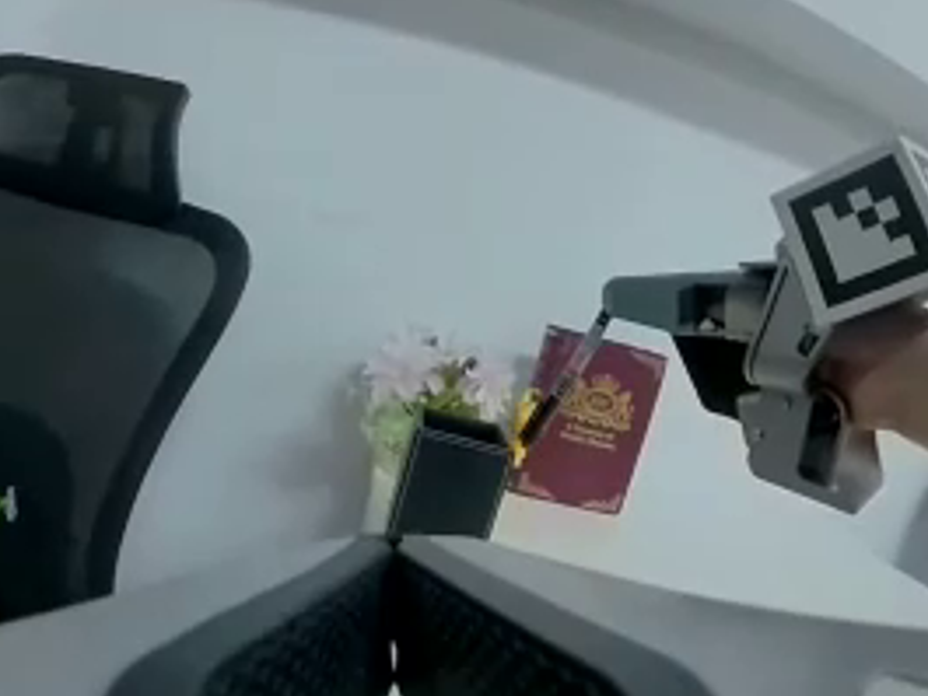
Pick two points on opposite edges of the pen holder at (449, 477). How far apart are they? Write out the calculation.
True span ~ 8.8 cm
Edges: (401, 472), (503, 497)
Span in pixels = sqrt((503 - 401)**2 + (497 - 472)**2) = 105 px
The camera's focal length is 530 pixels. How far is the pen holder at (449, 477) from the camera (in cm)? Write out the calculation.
Depth = focal length * true span / span in pixels = 530 * 8.8 / 105 = 44.4 cm
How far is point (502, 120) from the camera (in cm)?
70.8
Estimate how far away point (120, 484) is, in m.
0.511
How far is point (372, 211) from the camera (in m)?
0.708
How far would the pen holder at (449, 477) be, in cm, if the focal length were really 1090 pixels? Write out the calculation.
Depth = focal length * true span / span in pixels = 1090 * 8.8 / 105 = 91.4 cm
